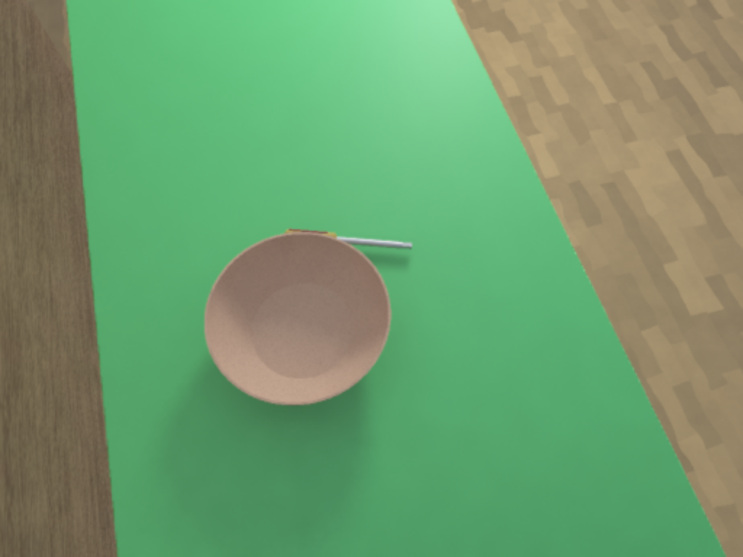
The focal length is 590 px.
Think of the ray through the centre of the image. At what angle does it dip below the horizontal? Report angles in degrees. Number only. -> 64
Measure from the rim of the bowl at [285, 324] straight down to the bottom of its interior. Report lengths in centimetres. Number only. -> 4.4
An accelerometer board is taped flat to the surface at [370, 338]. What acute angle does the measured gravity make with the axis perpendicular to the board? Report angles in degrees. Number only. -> 49
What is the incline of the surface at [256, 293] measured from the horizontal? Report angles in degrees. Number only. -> 41
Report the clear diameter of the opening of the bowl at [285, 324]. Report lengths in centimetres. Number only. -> 17.2
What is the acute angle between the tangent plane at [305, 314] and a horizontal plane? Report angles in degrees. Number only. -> 0
